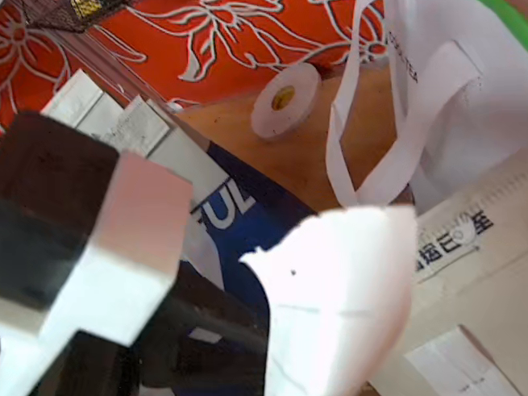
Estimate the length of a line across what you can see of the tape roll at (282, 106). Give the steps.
Actual span ≈ 11.9 cm
Opposite edges: (258, 136), (313, 67)
Apparent span = √((313 − 258)² + (136 − 67)²) = 88 px
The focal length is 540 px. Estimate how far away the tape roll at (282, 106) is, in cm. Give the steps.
Distance = focal length × actual span / apparent span = 540 × 11.9 / 88 = 73.0 cm
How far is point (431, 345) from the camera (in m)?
0.20
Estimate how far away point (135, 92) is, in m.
1.03
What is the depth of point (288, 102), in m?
0.77
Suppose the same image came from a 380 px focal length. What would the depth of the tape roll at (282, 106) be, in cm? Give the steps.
Distance = focal length × actual span / apparent span = 380 × 11.9 / 88 = 51.4 cm
